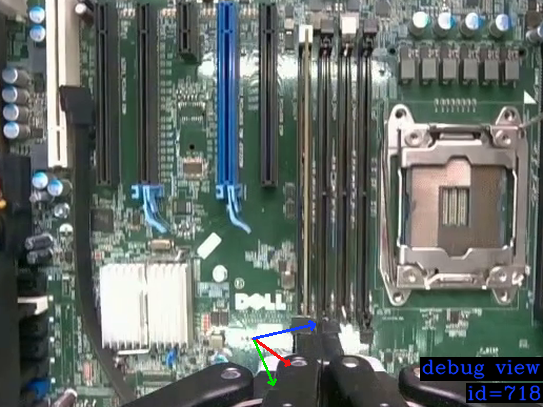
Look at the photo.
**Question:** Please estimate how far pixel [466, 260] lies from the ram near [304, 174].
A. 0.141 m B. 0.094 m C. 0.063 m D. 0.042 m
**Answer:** B

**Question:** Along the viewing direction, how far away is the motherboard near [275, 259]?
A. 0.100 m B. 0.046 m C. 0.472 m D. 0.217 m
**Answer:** D

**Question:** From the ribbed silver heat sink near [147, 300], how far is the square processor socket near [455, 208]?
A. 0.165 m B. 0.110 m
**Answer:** A

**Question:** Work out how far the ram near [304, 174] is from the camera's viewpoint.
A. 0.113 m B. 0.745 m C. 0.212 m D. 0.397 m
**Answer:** C

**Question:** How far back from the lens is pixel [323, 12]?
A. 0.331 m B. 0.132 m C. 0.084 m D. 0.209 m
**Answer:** D

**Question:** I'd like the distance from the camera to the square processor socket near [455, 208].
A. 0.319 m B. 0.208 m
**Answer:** B

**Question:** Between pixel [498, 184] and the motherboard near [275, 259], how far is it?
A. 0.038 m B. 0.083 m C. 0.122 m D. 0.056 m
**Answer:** C

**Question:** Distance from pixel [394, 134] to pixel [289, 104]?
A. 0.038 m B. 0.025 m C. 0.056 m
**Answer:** C

